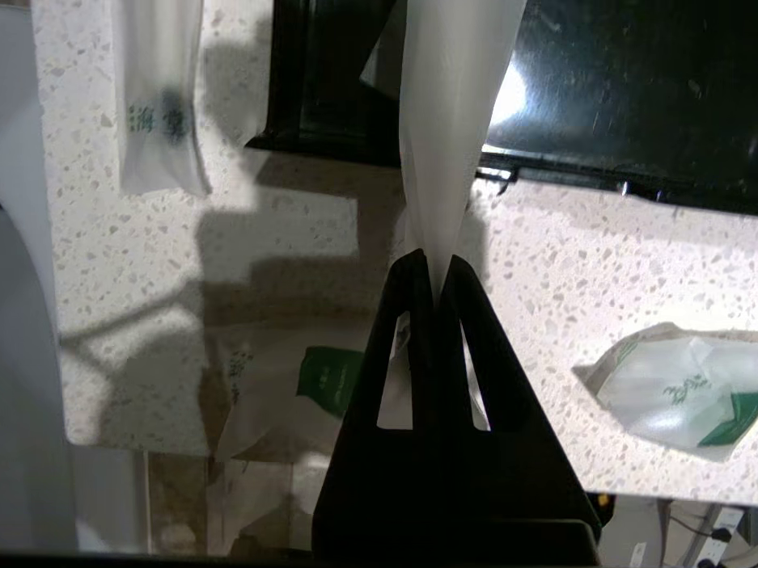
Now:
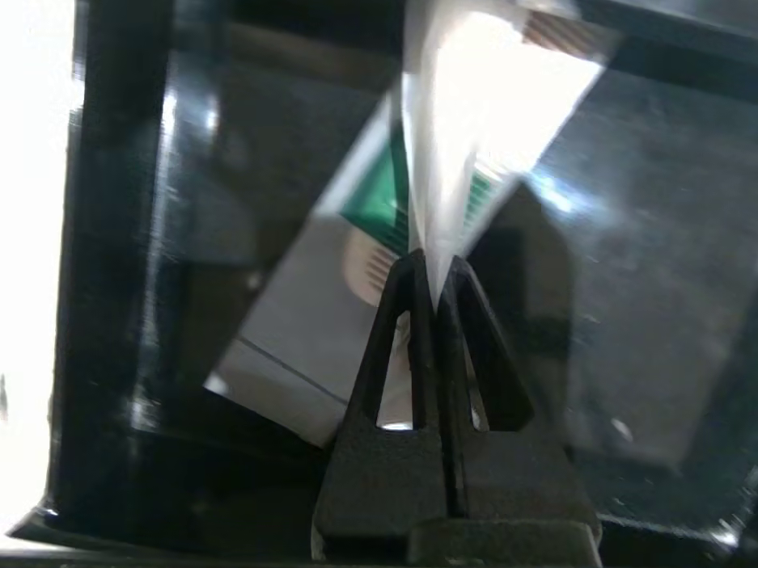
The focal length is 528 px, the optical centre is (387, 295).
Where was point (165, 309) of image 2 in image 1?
[319, 22]
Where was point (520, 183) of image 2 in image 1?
out of view
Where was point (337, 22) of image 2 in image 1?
out of view
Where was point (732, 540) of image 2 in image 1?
out of view
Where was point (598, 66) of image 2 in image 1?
out of view
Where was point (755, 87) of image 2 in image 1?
out of view
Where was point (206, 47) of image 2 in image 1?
out of view
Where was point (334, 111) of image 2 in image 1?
out of view
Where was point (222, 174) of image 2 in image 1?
out of view
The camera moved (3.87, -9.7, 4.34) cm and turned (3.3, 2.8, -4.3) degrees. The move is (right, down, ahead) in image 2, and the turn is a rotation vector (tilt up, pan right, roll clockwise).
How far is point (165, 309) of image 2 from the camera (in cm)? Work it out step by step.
Match in image 1: (319, 22)
Lens distortion: small
Corrected for the turn = (319, 22) rotated by (-3.3, -2.8, 4.3) degrees = (314, 53)
Shift in y = 53 - 309 = -256 px
Pixels from centre = 53 - 295 = -242 px
Depth = (focal length * move down - pixels from centre * move ahead) / shift = (528 * (-9.7) - (-242) * 4.34) / (-256) = (-5121.6 - (-1050.28)) / (-256) = -4071.32 / (-256) = 15.9 cm
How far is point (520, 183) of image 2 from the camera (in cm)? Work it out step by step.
Match in image 1: out of view, so can't triangulate
Depth by eye ~ 14.9 cm
